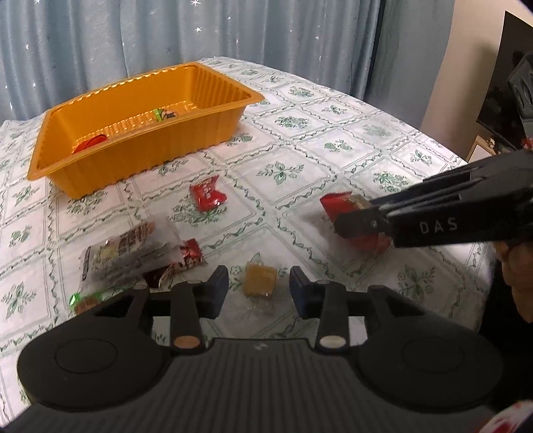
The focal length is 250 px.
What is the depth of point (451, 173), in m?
0.141
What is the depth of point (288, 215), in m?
0.221
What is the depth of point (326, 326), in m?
0.067
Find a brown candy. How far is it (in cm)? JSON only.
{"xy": [258, 282], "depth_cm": 16.8}
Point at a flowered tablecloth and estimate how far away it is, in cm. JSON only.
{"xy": [349, 140], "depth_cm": 32.4}
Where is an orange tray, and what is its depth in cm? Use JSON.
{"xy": [139, 156], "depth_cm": 23.8}
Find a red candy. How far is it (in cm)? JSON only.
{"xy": [207, 196], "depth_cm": 21.7}
